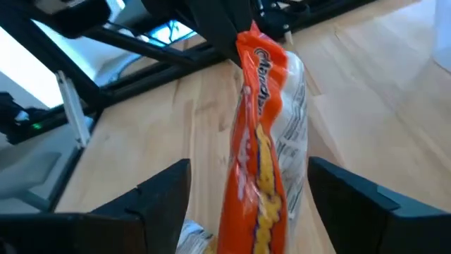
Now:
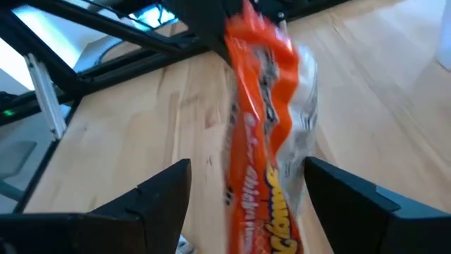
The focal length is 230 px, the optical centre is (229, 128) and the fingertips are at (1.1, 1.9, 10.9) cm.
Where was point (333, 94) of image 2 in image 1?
[337, 95]
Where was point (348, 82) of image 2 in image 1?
[350, 84]
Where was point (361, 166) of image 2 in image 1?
[365, 159]
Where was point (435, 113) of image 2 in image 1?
[433, 108]
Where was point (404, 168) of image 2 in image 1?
[405, 158]
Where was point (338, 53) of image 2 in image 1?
[341, 58]
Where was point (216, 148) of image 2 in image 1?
[229, 149]
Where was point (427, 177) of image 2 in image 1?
[427, 165]
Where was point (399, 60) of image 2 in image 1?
[398, 62]
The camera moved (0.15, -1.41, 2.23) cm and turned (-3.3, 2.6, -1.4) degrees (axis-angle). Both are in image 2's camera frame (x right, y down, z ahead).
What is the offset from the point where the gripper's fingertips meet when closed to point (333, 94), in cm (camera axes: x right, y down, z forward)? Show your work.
Same point in image 1: (337, 95)
Lens distortion: small
Corrected for the turn = (337, 95) rotated by (3.3, -2.6, 1.4) degrees = (326, 85)
Parallax in y = 85 - 94 = -9 px, too small to triangulate
Estimated depth ~ 25.9 cm
Right of the camera ~ 11.9 cm
Down from the camera ~ -3.9 cm
Offset = (right, down, depth) - fingertips = (11.9, -3.9, 25.9) - (1.1, 1.9, 10.9) = (10.8, -5.8, 15.0) cm
Would closing now pinch that exact spot? no
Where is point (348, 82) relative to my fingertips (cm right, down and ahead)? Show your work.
Same point in image 1: (350, 84)
Lens distortion: small
Corrected for the turn = (350, 84) rotated by (3.3, -2.6, 1.4) degrees = (340, 74)
Parallax in x = 340 - 348 = -8 px, too small to triangulate
Estimated depth ~ 26.3 cm
Right of the camera ~ 13.8 cm
Down from the camera ~ -5.3 cm
Offset = (right, down, depth) - fingertips = (13.8, -5.3, 26.3) - (1.1, 1.9, 10.9) = (12.7, -7.2, 15.4) cm
Would closing now pinch that exact spot? no
